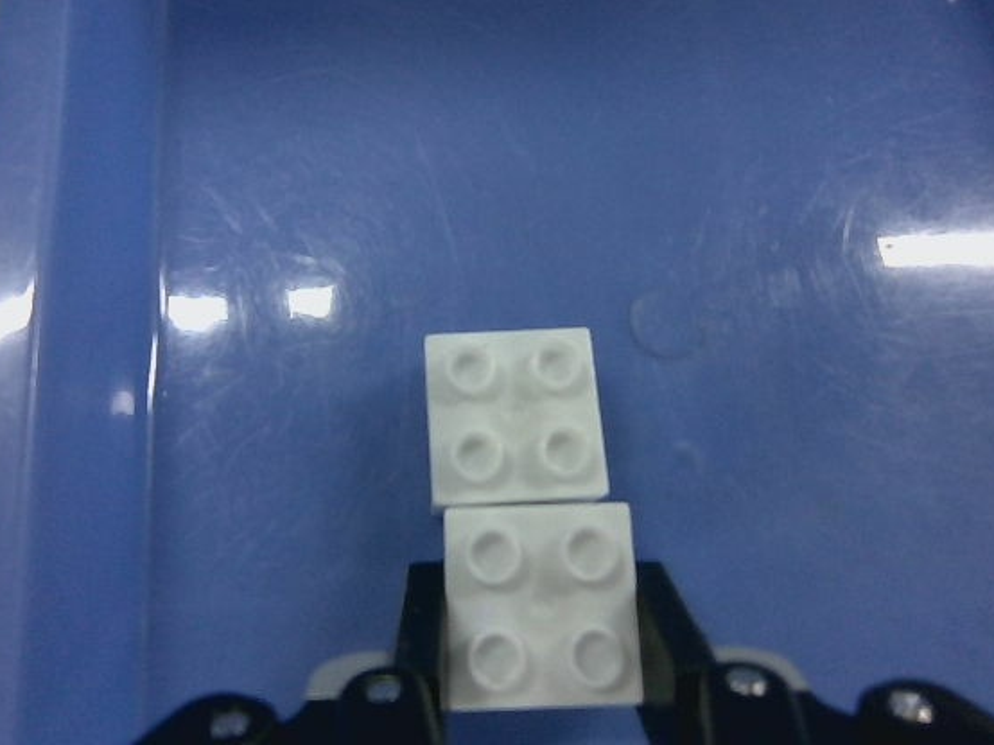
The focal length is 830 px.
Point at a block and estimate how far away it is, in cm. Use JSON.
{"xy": [537, 575], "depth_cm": 14.1}
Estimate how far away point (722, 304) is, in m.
0.188
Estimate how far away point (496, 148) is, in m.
0.198
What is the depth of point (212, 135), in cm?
19.4
